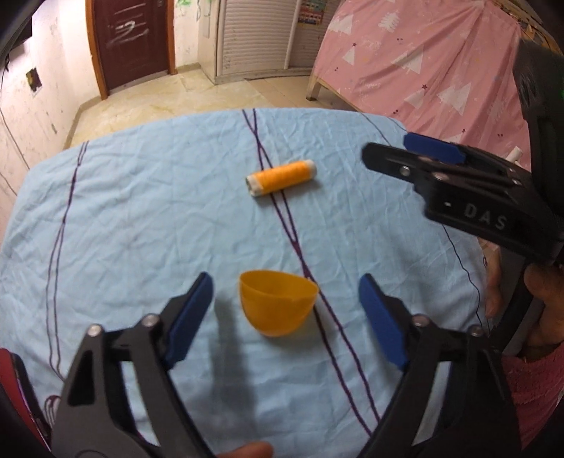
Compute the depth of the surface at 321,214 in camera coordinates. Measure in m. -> 0.168 meters
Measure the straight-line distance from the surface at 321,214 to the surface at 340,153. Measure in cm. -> 8.2 centimeters
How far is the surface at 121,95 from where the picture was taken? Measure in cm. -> 145.0 centimeters
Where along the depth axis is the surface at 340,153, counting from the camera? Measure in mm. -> 210 millimeters
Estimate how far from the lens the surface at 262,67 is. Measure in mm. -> 1743 millimeters
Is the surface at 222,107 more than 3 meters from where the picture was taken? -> No
